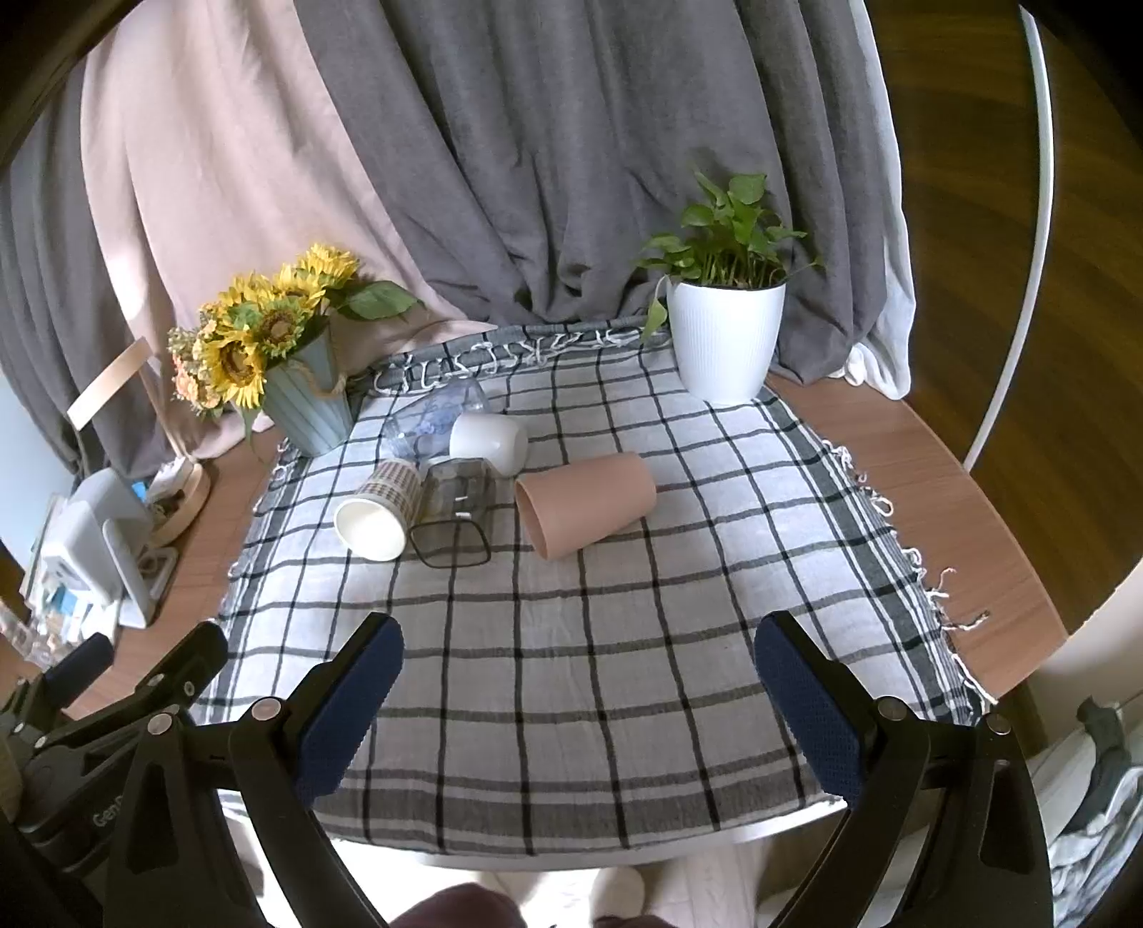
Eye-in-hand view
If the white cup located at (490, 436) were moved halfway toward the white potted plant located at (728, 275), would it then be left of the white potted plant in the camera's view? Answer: Yes.
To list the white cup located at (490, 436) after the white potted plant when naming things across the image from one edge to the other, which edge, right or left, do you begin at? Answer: Right.
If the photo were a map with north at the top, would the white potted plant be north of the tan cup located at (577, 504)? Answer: Yes.
